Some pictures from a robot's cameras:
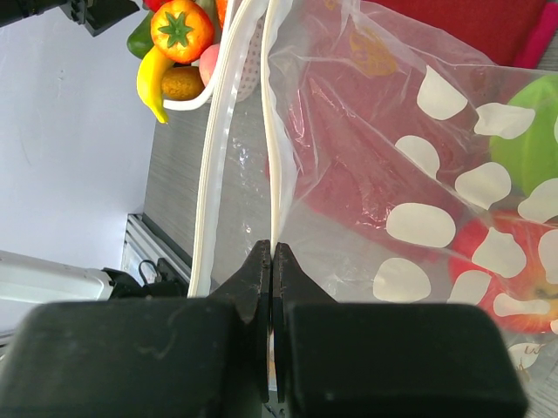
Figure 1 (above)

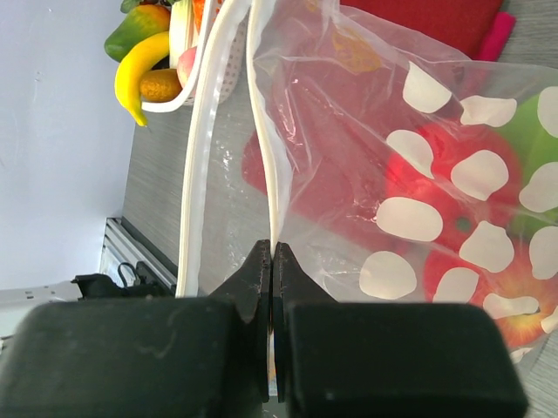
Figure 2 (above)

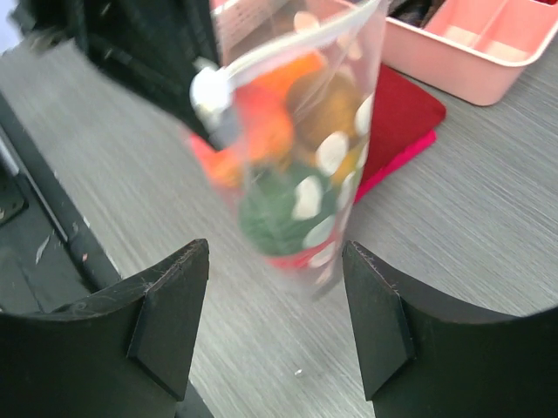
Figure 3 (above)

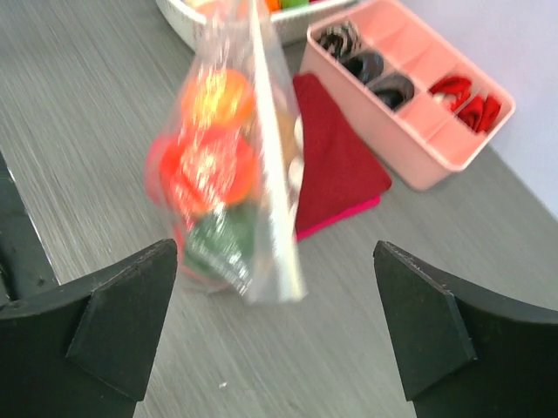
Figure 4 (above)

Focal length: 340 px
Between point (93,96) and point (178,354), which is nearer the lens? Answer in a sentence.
Point (178,354) is the nearer one.

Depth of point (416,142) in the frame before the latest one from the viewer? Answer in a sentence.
That's 0.406 m.

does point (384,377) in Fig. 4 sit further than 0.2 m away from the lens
yes

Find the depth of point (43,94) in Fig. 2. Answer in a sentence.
It's 0.667 m away.

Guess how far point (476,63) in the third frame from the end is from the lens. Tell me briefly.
Looks like 0.261 m.

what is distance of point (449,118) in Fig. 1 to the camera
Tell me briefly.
Maybe 0.246 m.

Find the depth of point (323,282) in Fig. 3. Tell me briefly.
0.376 m from the camera.

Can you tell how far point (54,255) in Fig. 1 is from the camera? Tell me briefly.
Estimated at 0.777 m.

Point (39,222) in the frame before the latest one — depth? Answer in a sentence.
It's 0.473 m away.

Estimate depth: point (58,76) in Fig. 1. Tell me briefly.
0.653 m from the camera.

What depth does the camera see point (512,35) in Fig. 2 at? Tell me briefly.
Approximately 0.262 m.

